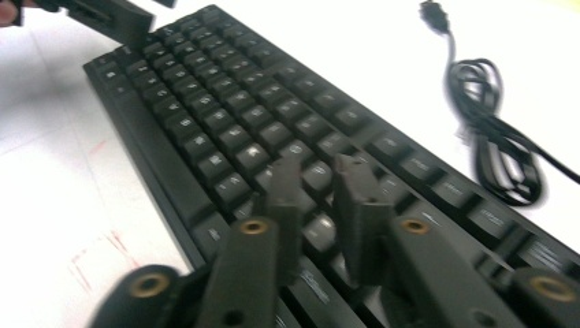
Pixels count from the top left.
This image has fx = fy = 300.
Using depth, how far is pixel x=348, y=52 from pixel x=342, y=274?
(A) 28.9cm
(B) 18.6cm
B
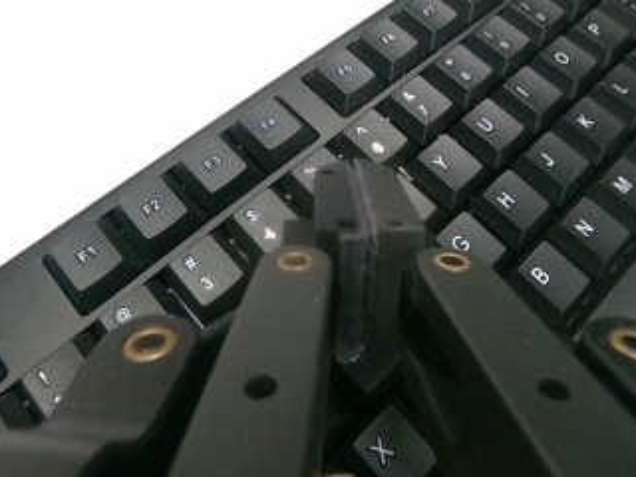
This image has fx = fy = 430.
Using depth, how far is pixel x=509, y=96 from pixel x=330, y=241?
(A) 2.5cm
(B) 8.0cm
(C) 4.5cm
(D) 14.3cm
B
